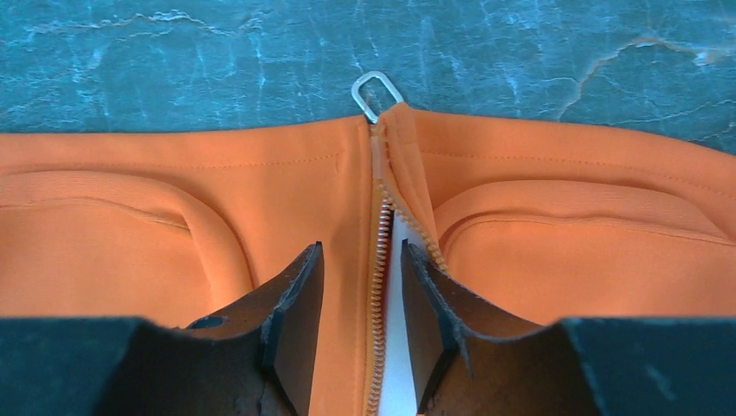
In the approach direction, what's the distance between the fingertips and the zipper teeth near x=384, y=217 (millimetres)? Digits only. 16
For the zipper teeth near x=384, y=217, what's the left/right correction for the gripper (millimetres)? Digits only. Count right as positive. +10
